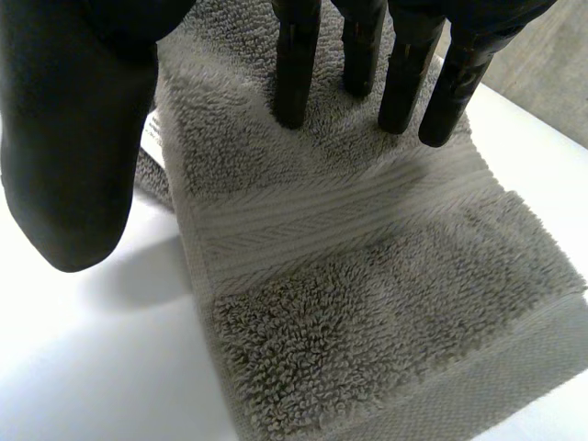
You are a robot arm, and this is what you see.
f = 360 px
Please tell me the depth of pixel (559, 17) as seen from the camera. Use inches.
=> 21.2 in
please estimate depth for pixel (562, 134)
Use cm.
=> 56.1 cm
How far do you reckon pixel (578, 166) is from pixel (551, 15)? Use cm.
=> 23.9 cm
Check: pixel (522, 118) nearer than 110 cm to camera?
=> yes
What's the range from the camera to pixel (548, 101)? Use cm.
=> 57.2 cm
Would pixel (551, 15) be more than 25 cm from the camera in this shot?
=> yes
